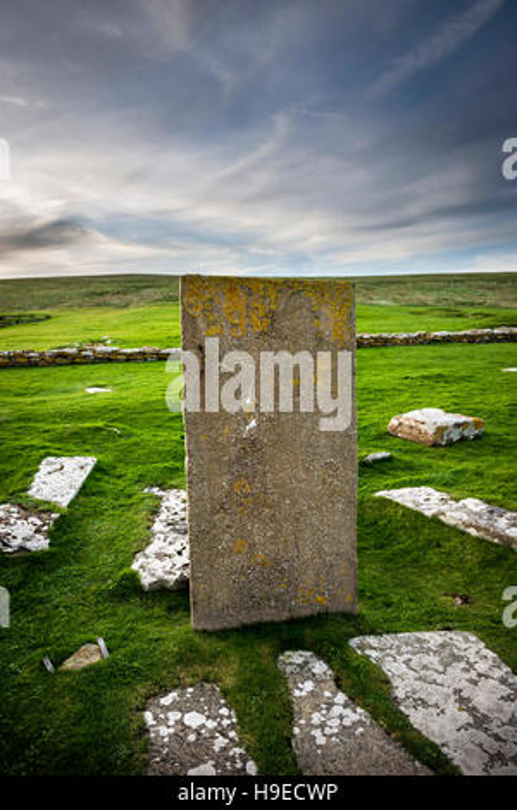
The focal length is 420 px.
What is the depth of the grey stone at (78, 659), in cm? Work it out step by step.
Edges: (58, 669), (100, 650)
Real size ≈ 37.3 cm
Size in the image = √((100 - 58)² + (669 - 650)²) = 46 px
Distance = focal length · real size / size in the image = 420 · 37.3 / 46 = 340.6 cm
